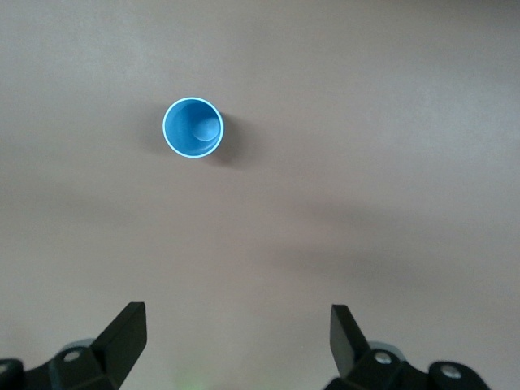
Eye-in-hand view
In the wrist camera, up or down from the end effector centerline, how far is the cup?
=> up: 138 mm
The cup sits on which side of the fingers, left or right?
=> left
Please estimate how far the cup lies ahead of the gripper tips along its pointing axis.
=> 363 mm
